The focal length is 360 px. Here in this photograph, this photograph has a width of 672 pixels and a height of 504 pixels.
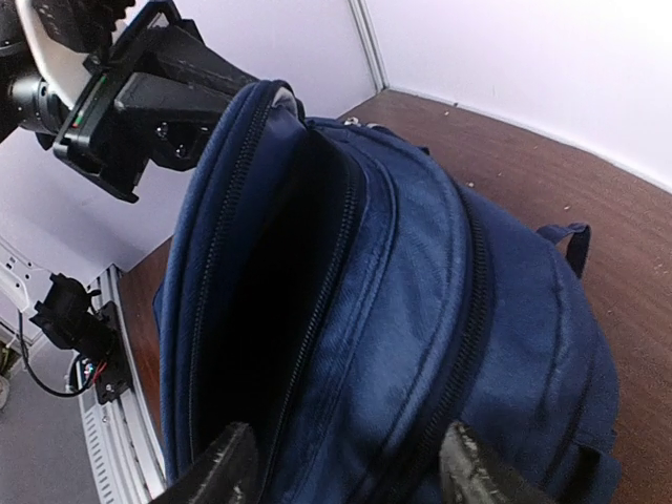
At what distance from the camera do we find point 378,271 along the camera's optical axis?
11.1 centimetres

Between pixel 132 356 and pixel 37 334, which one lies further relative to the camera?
pixel 37 334

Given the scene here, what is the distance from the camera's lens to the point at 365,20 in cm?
68.4

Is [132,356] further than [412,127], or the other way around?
[412,127]

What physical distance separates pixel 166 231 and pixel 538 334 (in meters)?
0.704

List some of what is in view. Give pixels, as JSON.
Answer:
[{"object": "bag", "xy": [420, 295]}]

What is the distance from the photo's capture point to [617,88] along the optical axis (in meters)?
0.362

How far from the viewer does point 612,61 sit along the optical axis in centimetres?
34.3

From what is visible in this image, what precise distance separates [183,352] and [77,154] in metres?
0.108

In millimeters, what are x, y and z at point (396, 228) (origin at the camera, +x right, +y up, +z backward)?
(18, 7, -116)

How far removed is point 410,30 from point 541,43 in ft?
0.954

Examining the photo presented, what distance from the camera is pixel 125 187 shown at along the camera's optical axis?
0.162 metres

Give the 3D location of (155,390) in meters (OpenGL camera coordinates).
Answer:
(-0.243, -0.184, -0.399)

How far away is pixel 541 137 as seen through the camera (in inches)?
19.56

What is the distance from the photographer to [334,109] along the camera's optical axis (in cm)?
77.3

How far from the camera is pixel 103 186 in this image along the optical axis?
0.149 metres

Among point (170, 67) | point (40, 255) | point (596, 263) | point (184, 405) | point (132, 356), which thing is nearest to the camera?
point (184, 405)

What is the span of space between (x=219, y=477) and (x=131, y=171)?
0.158 m
